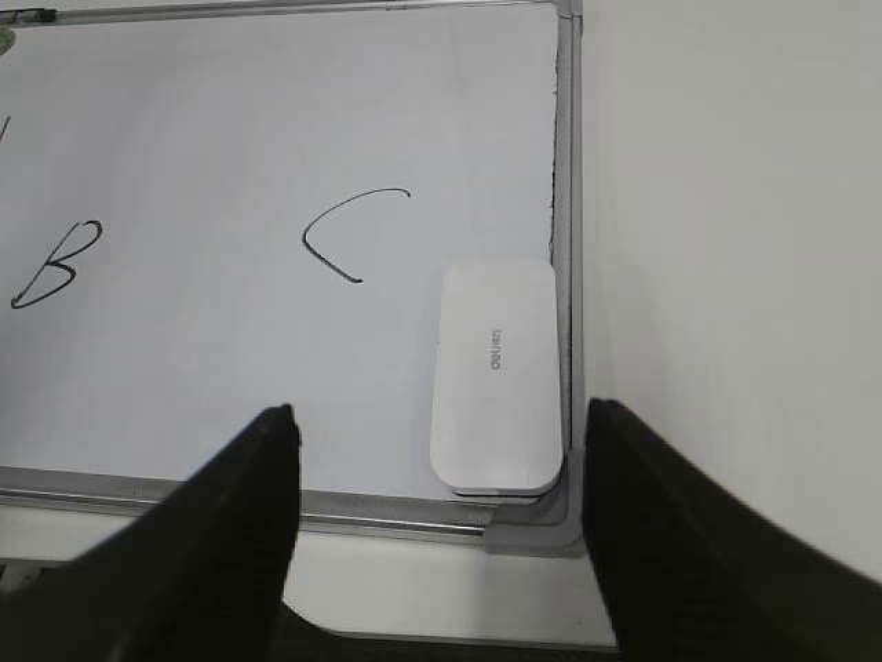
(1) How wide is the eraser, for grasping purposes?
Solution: 0.063m
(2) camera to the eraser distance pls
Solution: 0.335m
